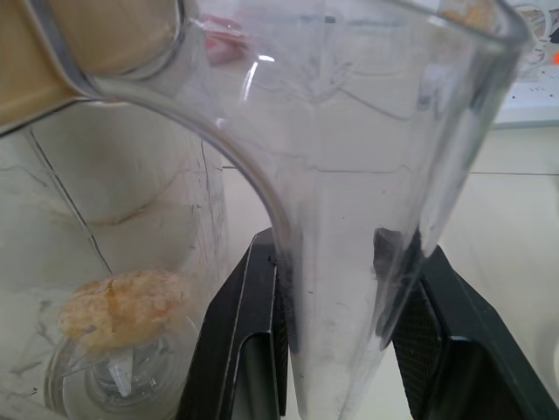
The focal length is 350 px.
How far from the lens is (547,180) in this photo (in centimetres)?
28.8

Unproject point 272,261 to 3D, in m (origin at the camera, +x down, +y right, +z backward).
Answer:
(0.011, -0.001, -0.071)

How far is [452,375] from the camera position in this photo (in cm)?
6.1

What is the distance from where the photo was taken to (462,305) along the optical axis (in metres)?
0.063

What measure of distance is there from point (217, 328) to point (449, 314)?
0.135 ft

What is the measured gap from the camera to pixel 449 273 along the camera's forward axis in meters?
0.070

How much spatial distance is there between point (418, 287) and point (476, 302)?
1.1cm

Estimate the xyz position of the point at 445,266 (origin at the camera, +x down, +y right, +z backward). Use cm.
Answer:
(1.2, 3.5, -7.2)

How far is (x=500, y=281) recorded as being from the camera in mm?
220

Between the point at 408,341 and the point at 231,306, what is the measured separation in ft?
0.122

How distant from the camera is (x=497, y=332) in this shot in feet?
0.201

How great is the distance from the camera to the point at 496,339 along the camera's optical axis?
0.060 metres

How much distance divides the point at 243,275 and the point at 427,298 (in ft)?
0.116

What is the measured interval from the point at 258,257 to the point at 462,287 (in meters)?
0.041

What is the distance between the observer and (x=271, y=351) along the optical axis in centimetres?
6.2

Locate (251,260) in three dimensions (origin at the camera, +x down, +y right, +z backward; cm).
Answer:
(1.0, -0.5, -7.1)

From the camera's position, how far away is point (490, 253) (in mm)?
231

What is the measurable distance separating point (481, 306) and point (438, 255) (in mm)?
14
